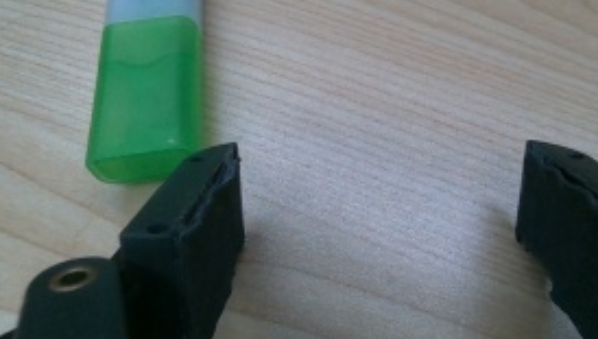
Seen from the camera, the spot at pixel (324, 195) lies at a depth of 11.4 cm.
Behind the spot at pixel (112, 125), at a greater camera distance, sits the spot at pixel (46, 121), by 2.1 cm.
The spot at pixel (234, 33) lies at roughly 13.9 cm from the camera.
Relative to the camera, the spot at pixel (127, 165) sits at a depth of 10.7 cm.
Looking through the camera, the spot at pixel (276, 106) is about 12.7 cm away.
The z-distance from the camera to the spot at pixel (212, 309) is 7.7 cm.
